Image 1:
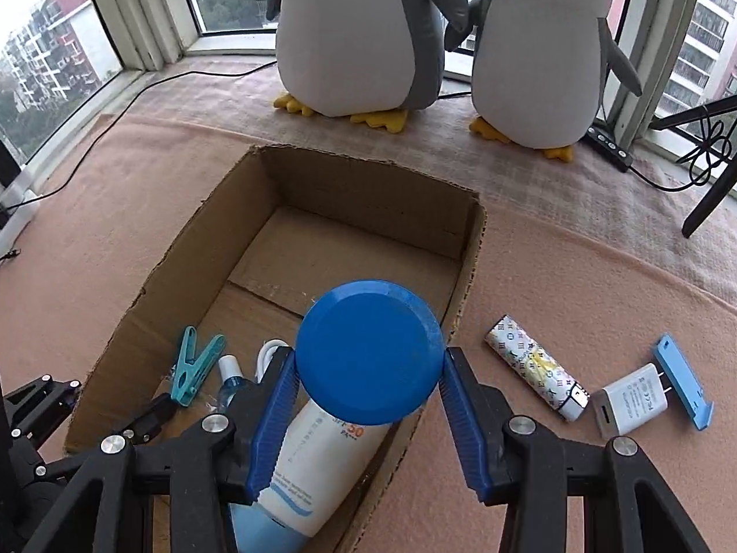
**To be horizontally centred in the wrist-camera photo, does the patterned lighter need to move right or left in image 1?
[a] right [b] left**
b

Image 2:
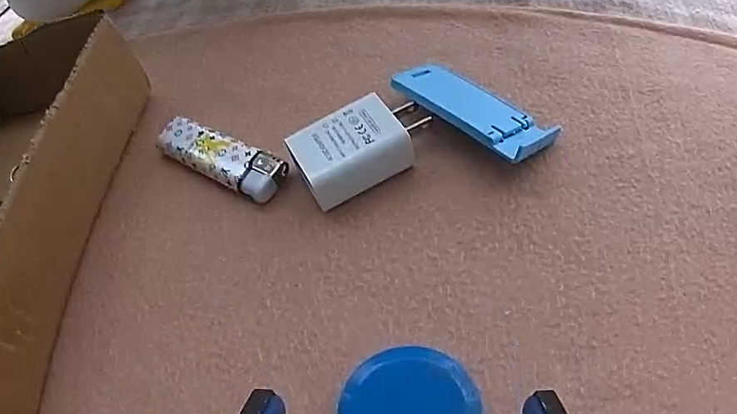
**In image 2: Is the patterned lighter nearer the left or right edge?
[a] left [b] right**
a

